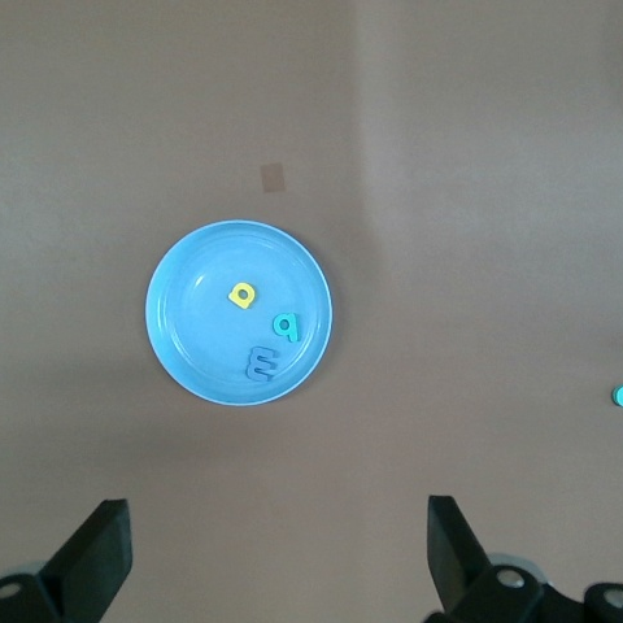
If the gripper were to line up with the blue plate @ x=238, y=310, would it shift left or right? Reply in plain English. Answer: Relative to the end effector, the blue plate falls on the left.
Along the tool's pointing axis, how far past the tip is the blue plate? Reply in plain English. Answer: Measured along the approach axis, the fingertips are short of the blue plate by 15.5 inches.
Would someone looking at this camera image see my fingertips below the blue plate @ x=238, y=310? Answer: Yes.
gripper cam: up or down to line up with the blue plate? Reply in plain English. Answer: From the wrist cam's viewpoint, getting the tool on the blue plate means going up.
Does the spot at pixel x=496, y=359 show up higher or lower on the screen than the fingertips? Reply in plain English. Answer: In the picture, the spot at pixel x=496, y=359 appears higher than the fingertips.
